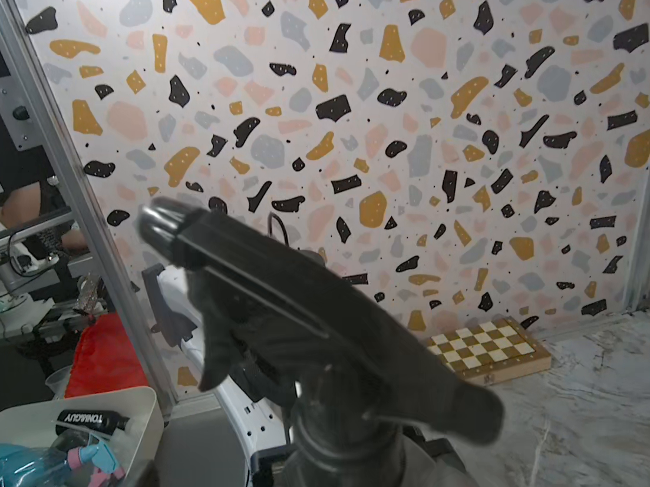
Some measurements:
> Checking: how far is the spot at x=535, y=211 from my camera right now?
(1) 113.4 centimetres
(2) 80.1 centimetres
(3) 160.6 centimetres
2
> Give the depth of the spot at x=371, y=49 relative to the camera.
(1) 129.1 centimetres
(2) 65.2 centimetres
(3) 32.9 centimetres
2
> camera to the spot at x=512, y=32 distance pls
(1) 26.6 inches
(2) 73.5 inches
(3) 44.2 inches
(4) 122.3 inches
1
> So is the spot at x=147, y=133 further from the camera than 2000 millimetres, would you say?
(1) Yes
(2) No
2
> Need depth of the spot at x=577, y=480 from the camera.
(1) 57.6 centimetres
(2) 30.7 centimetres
1
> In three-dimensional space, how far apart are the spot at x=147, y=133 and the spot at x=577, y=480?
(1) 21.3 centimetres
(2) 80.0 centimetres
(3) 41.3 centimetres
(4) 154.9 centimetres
2
